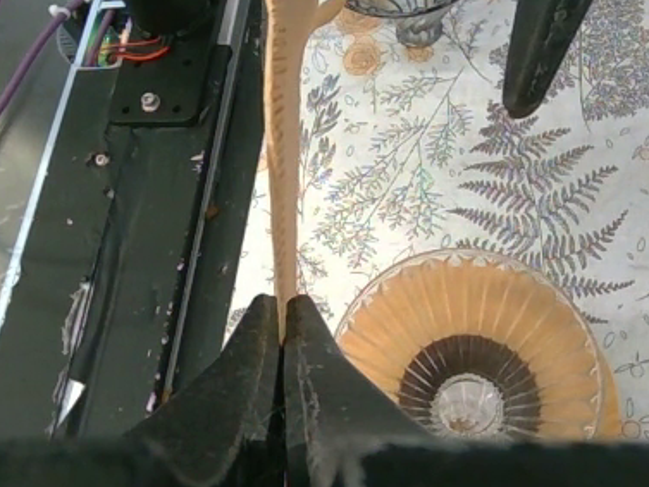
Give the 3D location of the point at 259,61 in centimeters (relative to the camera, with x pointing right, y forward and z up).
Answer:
(-4.9, 54.1, 13.4)

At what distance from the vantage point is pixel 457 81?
0.497 m

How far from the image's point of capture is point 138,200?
508 mm

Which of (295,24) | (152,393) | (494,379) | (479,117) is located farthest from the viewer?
(479,117)

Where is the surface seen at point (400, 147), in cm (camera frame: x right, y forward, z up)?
(4.8, 48.5, 6.3)

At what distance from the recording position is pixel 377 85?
0.507 metres

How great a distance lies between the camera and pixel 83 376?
1.524 feet

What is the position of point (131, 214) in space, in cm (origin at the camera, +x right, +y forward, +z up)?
(-13.3, 50.4, 2.0)

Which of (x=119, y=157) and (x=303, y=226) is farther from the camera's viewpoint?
(x=119, y=157)

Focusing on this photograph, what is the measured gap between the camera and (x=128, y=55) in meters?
0.547

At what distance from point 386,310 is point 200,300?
18.2cm

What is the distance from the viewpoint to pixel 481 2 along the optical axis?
1.699ft

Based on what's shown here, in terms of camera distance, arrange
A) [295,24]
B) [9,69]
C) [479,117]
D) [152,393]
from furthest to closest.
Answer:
1. [9,69]
2. [479,117]
3. [152,393]
4. [295,24]

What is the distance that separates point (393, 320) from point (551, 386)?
0.070 meters

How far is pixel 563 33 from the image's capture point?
6.05 inches

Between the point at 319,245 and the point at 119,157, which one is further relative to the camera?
the point at 119,157

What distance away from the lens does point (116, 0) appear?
0.589 m

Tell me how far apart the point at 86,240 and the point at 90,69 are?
5.77 inches

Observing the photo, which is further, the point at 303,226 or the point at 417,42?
the point at 417,42

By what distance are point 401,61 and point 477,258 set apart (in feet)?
0.791

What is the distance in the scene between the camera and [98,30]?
0.580 meters

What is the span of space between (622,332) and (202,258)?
256 millimetres

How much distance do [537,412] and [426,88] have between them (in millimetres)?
258
